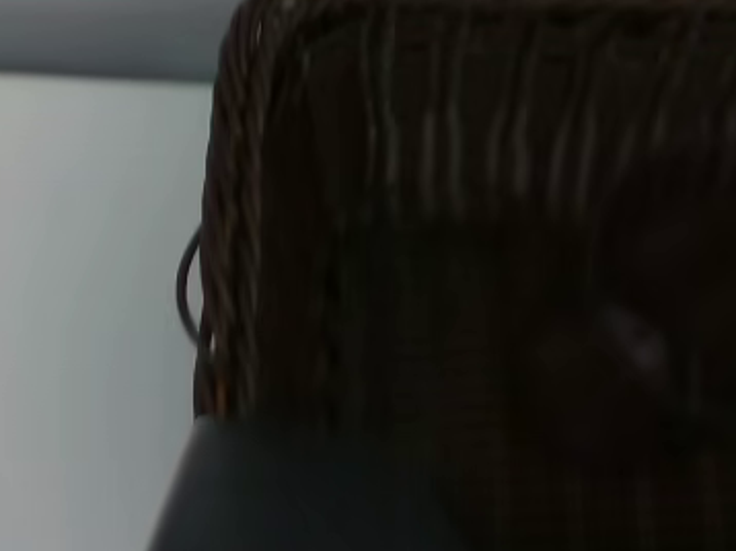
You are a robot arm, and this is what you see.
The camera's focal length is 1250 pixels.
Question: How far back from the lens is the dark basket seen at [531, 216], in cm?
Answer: In this image, the depth of the dark basket seen at [531, 216] is roughly 42.5 cm.

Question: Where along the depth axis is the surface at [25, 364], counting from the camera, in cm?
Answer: The estimated depth of the surface at [25, 364] from the camera is 39.6 cm.

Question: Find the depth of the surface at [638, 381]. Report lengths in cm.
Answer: The surface at [638, 381] sits 40.2 cm from the camera.

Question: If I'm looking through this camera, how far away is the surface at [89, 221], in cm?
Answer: From the viewpoint of this photo, the surface at [89, 221] is 41.5 cm away.

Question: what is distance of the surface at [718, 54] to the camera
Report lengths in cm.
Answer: In this image, the depth of the surface at [718, 54] is roughly 38.0 cm.

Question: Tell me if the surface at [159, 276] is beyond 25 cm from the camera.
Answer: yes

